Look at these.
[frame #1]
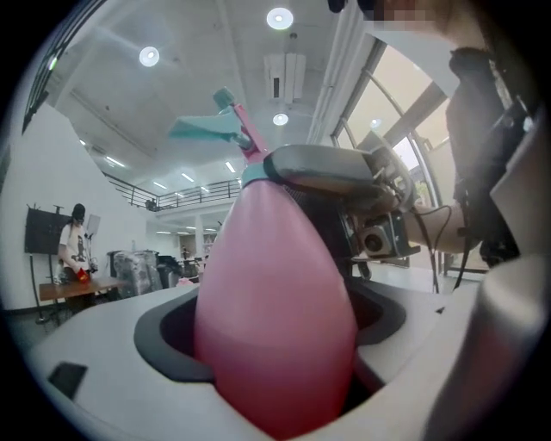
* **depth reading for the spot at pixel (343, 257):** 9.0 centimetres.
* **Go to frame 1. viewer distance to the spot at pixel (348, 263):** 9.3 centimetres.
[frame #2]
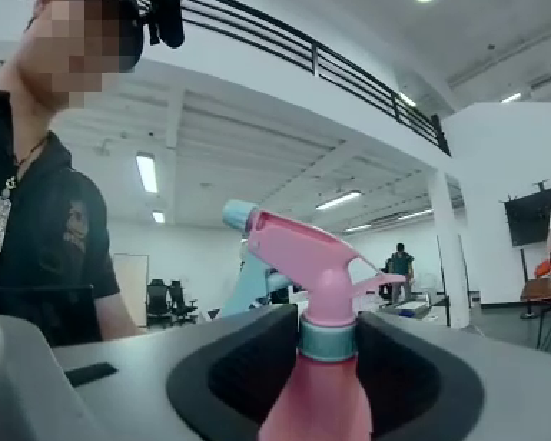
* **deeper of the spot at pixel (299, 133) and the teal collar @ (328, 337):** The spot at pixel (299, 133).
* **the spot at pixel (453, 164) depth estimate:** 279.0 centimetres.
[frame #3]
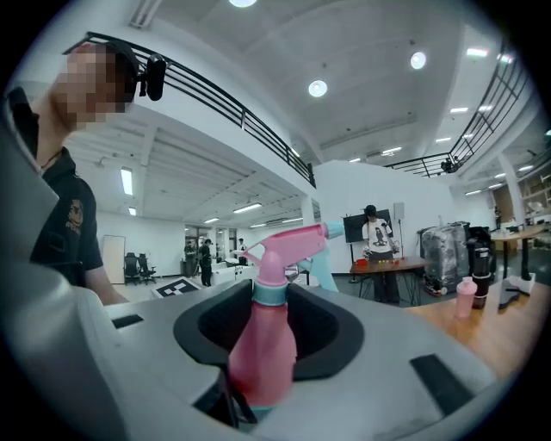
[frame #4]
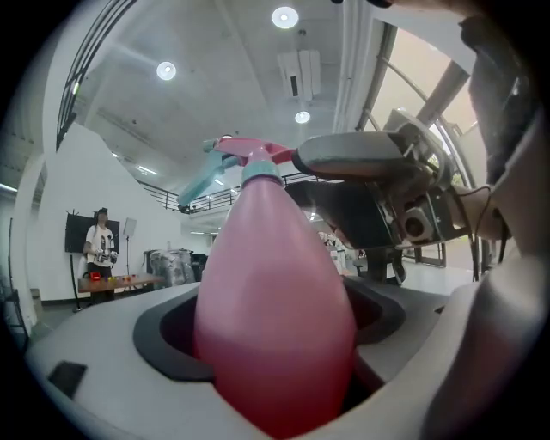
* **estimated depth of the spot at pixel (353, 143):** 6.2 centimetres.
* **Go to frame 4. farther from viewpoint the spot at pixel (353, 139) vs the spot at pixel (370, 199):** The spot at pixel (370, 199).
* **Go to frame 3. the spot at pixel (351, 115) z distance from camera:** 353.4 centimetres.
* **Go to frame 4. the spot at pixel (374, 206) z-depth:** 8.1 centimetres.
